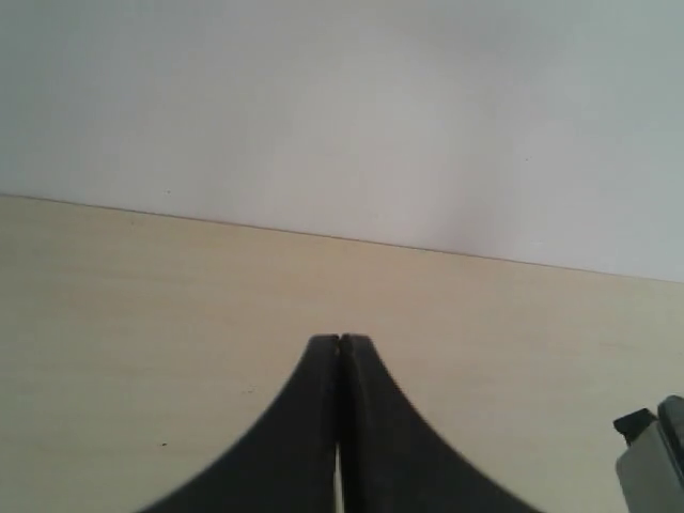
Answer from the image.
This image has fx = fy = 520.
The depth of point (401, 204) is 65.7 centimeters.
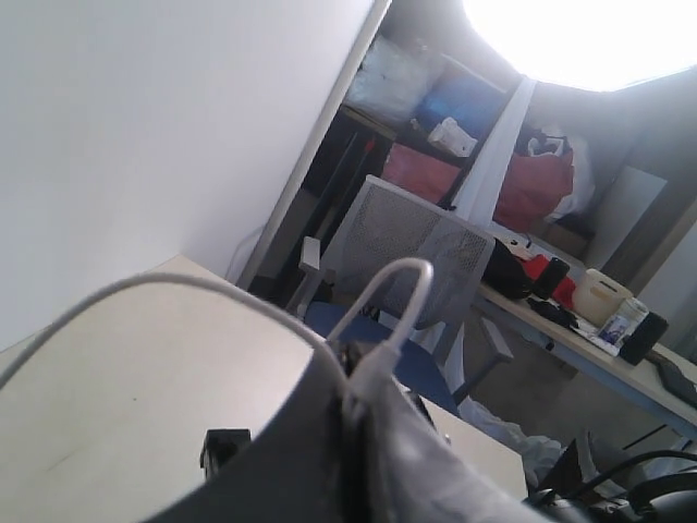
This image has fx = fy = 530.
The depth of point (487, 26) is 150.4 centimeters.
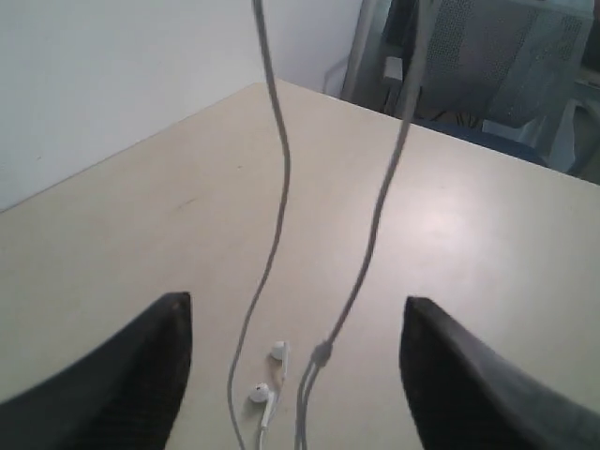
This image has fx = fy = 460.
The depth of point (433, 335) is 9.7 centimeters.
